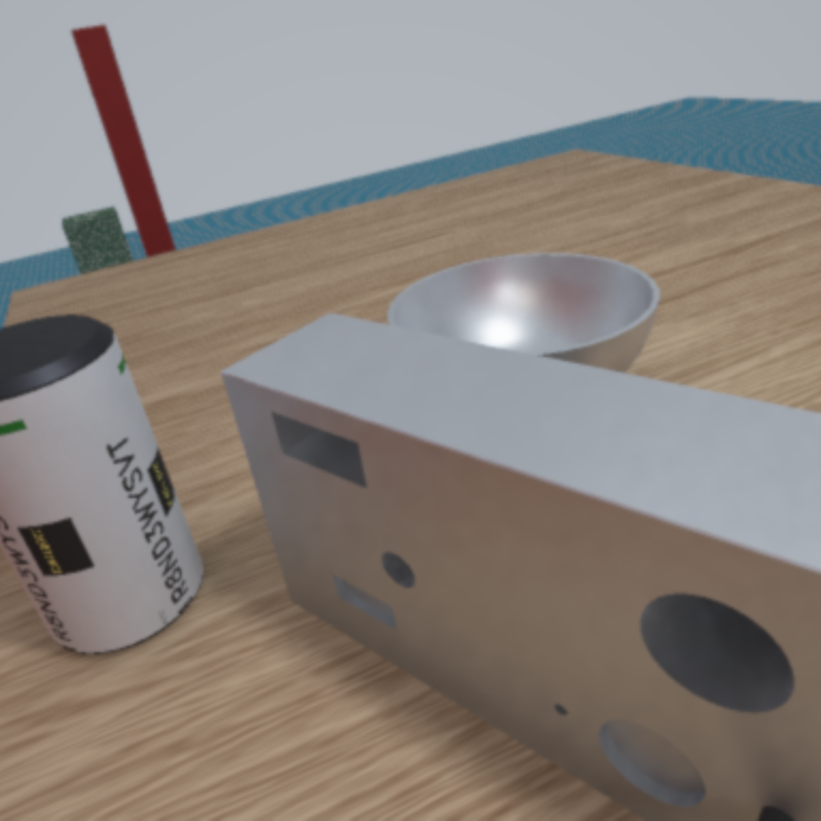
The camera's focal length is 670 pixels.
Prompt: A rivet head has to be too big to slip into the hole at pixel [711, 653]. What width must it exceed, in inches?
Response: About 1.2 inches

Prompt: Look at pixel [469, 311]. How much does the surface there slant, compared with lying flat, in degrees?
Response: About 63 deg

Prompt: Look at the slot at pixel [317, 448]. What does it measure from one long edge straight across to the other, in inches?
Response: About 0.6 inches

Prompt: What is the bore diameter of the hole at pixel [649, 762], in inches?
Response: About 1.1 inches

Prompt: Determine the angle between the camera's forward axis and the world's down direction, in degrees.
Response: About 60 deg

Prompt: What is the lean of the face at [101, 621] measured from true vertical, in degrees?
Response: About 0 deg

